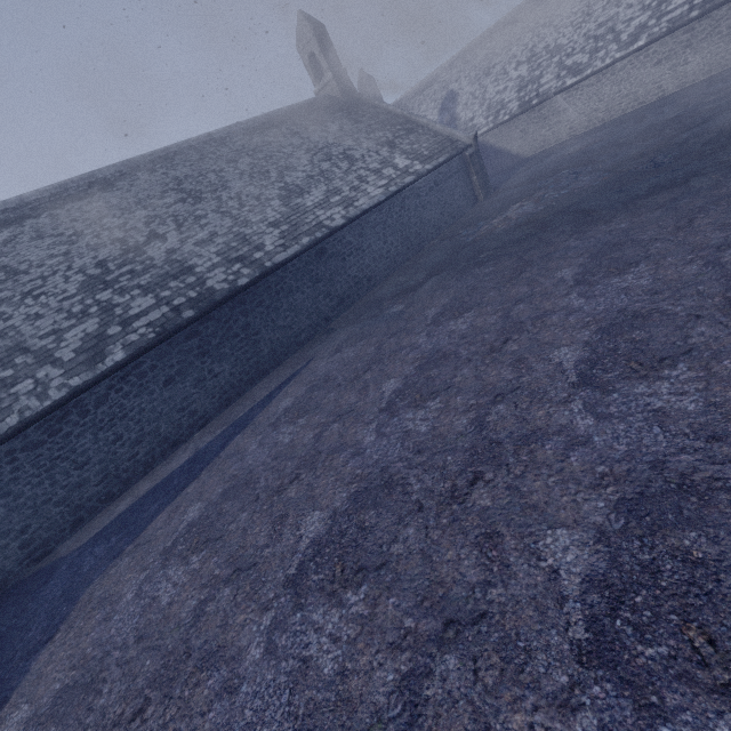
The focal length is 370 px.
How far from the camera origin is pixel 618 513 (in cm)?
348

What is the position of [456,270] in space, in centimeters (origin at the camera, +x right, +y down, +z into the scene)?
(303, -318, 1220)

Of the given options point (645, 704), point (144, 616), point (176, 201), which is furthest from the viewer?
point (176, 201)

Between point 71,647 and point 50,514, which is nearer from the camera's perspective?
point 71,647

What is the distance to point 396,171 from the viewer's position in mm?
17203

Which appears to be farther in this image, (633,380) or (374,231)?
(374,231)

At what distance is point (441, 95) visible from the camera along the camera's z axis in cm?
3127

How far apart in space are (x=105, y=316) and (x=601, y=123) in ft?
94.7

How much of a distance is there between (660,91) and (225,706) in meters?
30.9

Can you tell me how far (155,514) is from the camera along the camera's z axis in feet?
26.1

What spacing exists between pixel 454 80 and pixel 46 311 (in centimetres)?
3418

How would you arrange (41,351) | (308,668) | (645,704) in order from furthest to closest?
(41,351)
(308,668)
(645,704)

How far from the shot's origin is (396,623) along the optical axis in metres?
3.62

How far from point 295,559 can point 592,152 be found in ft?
69.6

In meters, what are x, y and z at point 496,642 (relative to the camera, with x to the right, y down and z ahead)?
(1.11, 2.35, 3.10)

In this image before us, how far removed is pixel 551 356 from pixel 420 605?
13.9ft

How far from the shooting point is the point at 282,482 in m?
6.64

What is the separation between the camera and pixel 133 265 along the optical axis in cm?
1180

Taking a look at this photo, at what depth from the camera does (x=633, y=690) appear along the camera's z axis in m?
2.50

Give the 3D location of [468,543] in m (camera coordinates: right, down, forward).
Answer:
(1.12, 1.92, 3.96)

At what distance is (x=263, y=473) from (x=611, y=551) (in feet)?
19.1

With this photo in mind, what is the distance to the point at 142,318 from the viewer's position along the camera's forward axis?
10.6 meters

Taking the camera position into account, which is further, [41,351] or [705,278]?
[41,351]
